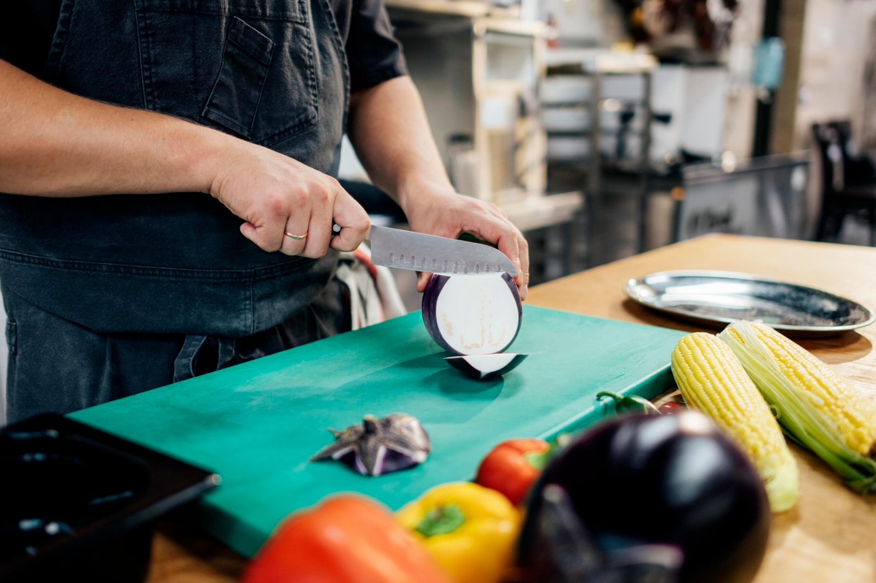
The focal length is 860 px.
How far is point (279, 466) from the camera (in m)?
0.633
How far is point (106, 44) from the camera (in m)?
0.771
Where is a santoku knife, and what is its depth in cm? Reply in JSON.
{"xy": [436, 253], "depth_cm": 82.1}
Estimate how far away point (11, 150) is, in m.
0.690
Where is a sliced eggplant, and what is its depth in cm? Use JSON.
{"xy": [472, 312], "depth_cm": 83.8}
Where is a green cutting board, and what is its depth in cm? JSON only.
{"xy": [378, 381], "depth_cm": 78.8}
